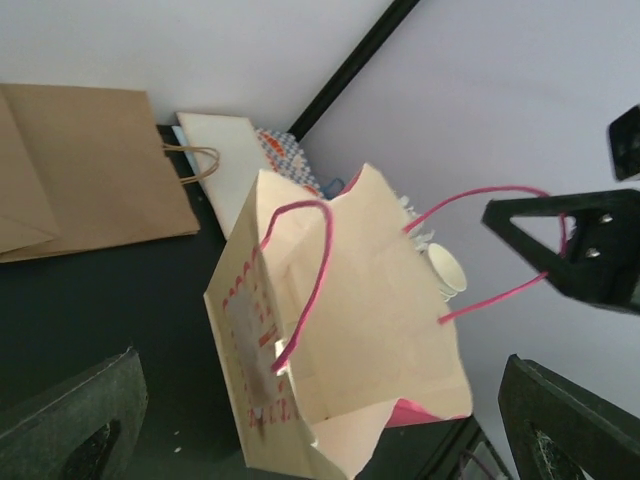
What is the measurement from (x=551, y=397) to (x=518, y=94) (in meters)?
0.73

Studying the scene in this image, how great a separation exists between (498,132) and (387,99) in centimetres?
24.1

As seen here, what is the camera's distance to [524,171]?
2.261 feet

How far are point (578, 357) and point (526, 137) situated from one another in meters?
0.39

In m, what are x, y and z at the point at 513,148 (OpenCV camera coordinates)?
(0.343, -0.168, 0.696)

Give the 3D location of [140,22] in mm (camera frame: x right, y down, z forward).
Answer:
(-251, -305, 538)

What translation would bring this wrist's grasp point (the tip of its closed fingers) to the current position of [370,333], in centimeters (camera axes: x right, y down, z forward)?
(4.1, 4.5, 24.0)

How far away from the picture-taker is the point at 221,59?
66.9cm

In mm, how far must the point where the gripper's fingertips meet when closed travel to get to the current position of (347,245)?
236

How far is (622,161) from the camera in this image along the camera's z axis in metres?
0.25

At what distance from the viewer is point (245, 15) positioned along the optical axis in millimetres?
616

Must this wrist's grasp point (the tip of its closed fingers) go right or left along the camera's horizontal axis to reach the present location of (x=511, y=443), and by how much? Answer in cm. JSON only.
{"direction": "right", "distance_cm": 4.3}

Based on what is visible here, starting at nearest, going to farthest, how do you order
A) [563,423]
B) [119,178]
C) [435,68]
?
[563,423]
[119,178]
[435,68]

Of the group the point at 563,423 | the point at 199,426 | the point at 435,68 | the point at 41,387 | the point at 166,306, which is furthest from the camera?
the point at 435,68

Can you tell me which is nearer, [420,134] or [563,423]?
[563,423]

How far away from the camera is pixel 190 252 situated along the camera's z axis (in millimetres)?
584

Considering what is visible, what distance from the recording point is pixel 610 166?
61.0 cm

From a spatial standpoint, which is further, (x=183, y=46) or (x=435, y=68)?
(x=435, y=68)

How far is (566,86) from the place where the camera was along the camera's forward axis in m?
0.63

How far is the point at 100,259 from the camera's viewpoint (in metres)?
0.49

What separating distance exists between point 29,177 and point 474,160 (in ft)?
2.29

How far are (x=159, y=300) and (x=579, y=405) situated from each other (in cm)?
51.3

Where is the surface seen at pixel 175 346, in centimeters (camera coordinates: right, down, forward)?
(-18.2, 13.0, 48.9)

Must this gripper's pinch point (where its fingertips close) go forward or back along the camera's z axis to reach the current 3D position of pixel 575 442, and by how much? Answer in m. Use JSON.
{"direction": "back", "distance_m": 0.028}

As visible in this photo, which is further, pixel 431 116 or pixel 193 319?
pixel 431 116

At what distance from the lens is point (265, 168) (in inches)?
29.47

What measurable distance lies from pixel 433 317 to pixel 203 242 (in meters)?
0.41
